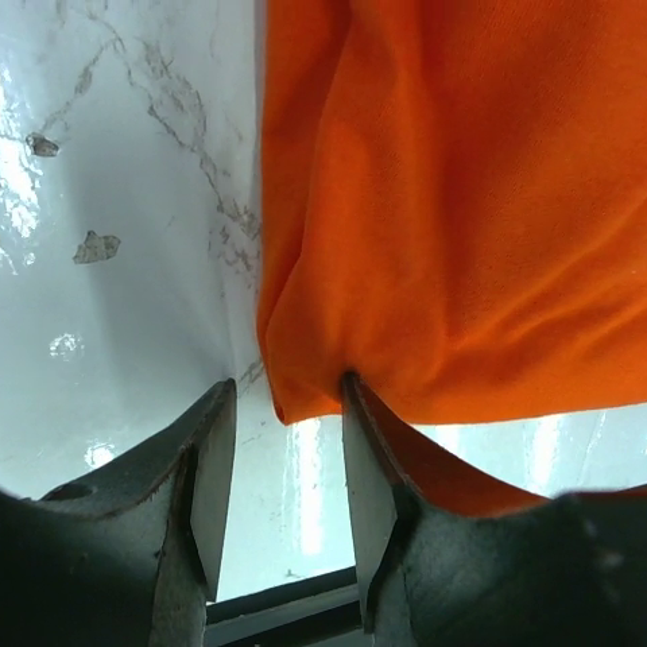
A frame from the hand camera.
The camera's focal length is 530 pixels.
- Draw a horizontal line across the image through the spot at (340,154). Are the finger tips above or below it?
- In the image, the finger tips are below the spot at (340,154).
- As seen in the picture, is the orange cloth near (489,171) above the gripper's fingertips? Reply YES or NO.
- YES.
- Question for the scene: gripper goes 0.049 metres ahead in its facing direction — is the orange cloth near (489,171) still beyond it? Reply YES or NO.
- NO
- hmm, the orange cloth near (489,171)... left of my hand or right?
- Should be right.
